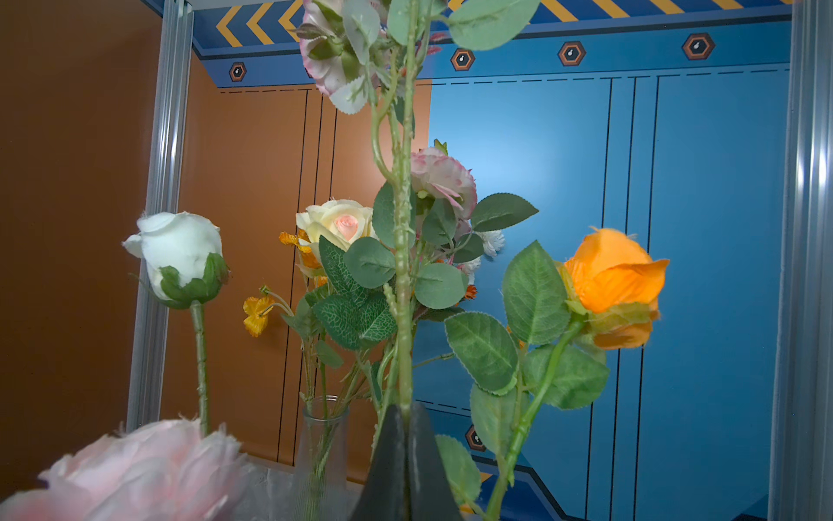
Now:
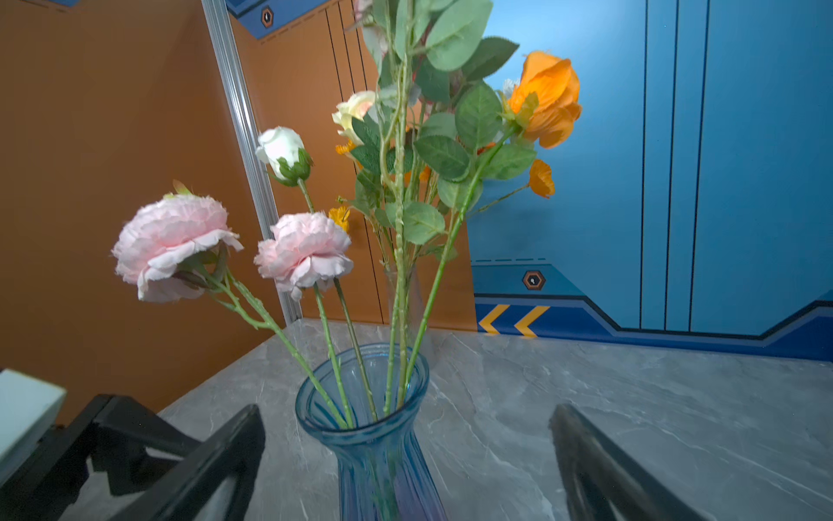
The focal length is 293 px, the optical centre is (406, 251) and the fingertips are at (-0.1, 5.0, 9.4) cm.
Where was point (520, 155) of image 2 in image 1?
[591, 371]
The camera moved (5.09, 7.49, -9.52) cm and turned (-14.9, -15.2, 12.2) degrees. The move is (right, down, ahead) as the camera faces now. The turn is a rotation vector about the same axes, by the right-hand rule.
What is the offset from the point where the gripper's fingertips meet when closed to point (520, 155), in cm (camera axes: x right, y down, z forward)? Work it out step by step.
Match in image 1: (591, 371)
Lens distortion: small
Without the rotation = (591, 371) rotated by (14.9, 15.2, -12.2) degrees = (727, 250)
Parallax in x = 727 - 520 = 207 px
Pixels from centre = 727 - 406 = 321 px
Depth = (focal length * move right - pixels from centre * move ahead) / parallax = (293 * 5.09 - 321 * (-9.52)) / 207 = (1491.37 - (-3055.92)) / 207 = 4547.29 / 207 = 22.0 cm
Right of the camera: about 8.6 cm
Down from the camera: about -6.8 cm
From the fingertips = (right, down, depth) - fingertips = (8.6, -6.8, 22.0) - (-0.1, 5.0, 9.4) = (8.7, -11.8, 12.6) cm
Between the fingers? no
